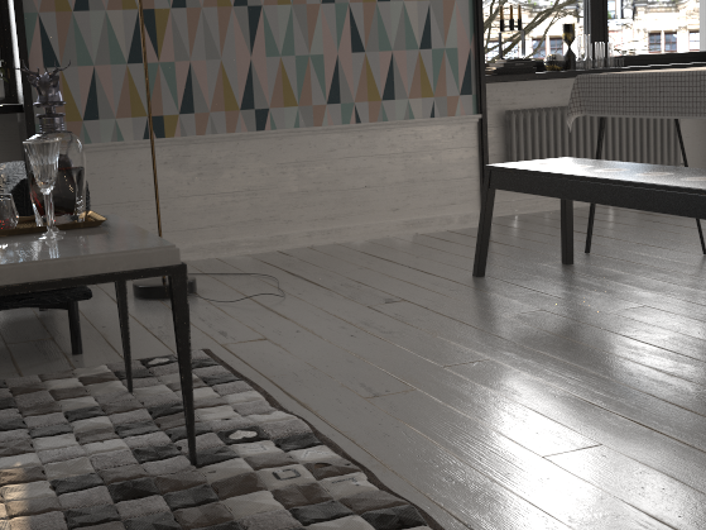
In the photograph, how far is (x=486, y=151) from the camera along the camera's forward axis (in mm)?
5923

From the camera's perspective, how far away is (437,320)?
12.5ft

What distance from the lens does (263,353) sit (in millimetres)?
3494

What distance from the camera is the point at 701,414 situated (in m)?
2.66

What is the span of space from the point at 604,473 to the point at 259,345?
5.03 ft

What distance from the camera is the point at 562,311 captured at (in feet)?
12.6

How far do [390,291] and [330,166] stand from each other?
4.71 feet

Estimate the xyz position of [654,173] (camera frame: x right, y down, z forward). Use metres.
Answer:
(1.01, -0.31, 3.74)

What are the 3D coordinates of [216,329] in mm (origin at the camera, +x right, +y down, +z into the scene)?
(-472, 223, 3869)

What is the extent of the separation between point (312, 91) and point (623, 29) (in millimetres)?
39314

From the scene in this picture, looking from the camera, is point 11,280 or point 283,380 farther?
point 283,380

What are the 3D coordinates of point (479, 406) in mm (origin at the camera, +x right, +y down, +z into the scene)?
(319, 357, 2821)

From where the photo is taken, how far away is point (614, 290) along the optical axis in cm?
414

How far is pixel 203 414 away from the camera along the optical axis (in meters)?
2.82

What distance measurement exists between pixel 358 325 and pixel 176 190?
185 cm

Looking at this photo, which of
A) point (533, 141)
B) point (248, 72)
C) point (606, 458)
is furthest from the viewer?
point (533, 141)

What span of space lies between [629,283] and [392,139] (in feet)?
6.11

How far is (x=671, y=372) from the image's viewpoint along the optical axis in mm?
3020

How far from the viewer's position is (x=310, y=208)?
5618 millimetres

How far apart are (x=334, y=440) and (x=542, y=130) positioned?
4.00m

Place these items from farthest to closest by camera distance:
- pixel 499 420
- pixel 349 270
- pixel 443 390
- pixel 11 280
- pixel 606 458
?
1. pixel 349 270
2. pixel 443 390
3. pixel 499 420
4. pixel 606 458
5. pixel 11 280

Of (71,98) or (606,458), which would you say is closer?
(606,458)

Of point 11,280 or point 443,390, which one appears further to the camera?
point 443,390
